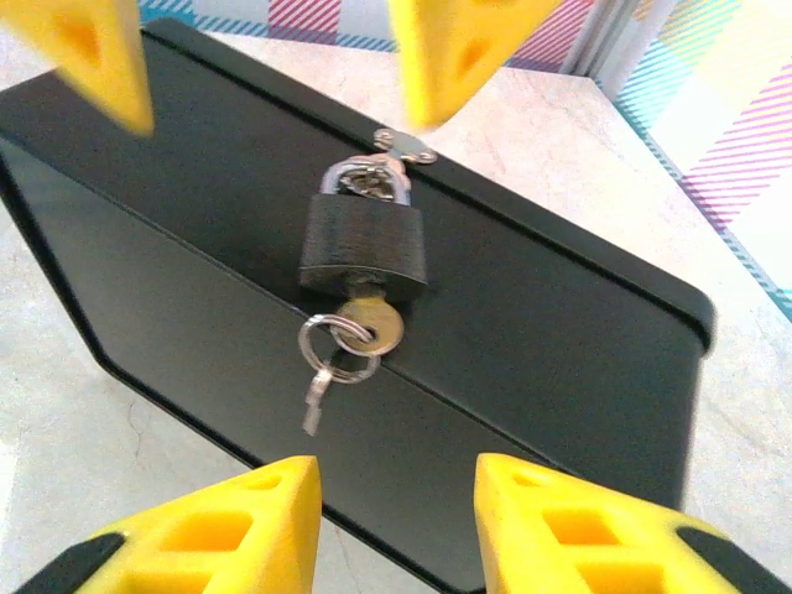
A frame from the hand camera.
From the fingertips, how far forward (along the gripper axis) is the small hasp? Roughly is fine. Answer in a sentence.
=> The small hasp is 10 cm ahead.
Locate the padlock and estimate the distance from the camera (cm).
=> x=363, y=255, 12 cm
Where in the image do you see a key, and how far from the camera (in cm)?
=> x=371, y=326, 12 cm
